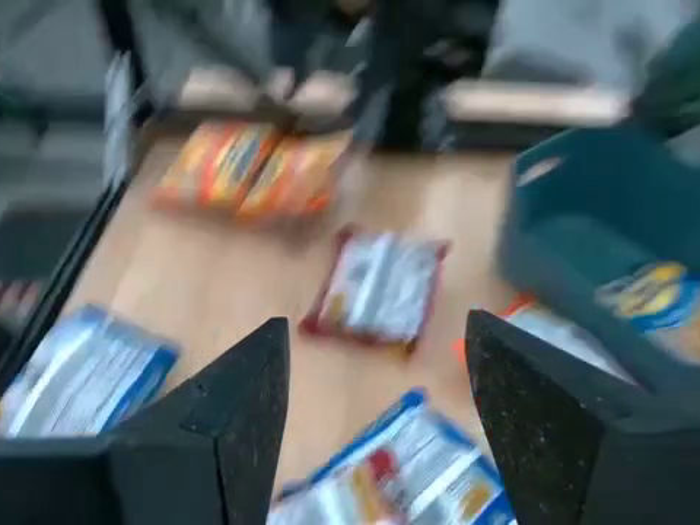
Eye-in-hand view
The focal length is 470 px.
From the look of it, point x=458, y=67 is 35.4 centimeters from the camera.
From the look of it, point x=126, y=213 is 54.5 centimeters from the camera.
From the look of it, point x=648, y=311 is 45.4 centimeters from the camera.
From the look of it, point x=242, y=362 is 7.9 centimeters from the camera.
